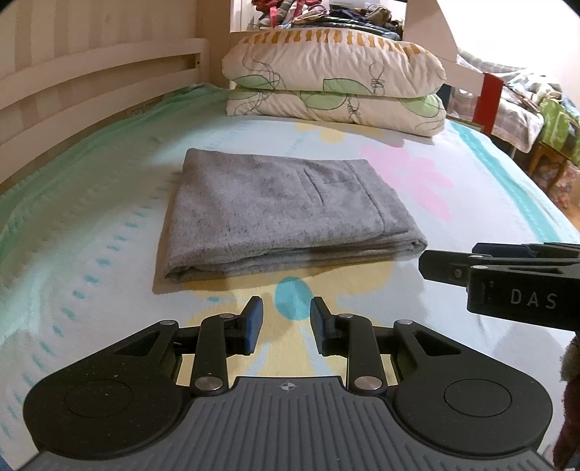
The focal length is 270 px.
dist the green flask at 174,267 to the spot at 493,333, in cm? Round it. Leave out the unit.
not in the image
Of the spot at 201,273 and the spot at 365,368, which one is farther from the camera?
spot at 201,273
